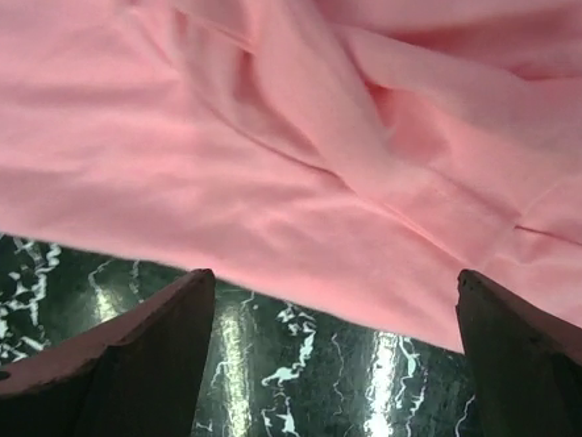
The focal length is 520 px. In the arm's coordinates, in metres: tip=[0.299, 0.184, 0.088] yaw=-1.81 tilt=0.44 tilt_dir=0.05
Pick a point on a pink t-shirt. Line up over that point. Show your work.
Pink t-shirt: pixel (337, 102)
Going straight down, the gripper lands at: (354, 198)
Gap right in the image ≈ -0.006 m
Gap up in the image ≈ 0.040 m
Image right, in the arm's axes = (cos(yaw), sin(yaw)) = (cos(-1.81), sin(-1.81)) = (-0.237, -0.972)
Image up, in the arm's axes = (-sin(yaw), cos(yaw)) = (0.972, -0.237)
Move = gap right × image right + gap up × image up = -0.006 × (-0.237, -0.972) + 0.040 × (0.972, -0.237) = (0.040, -0.004) m
Goal = tip + move = (0.299, 0.184) + (0.040, -0.004) = (0.339, 0.180) m
Length of the move = √(0.040² + (-0.004)²) = 0.040 m
Lined up to begin with (within 0.02 m)? 0.040 ≥ 0.02, so no
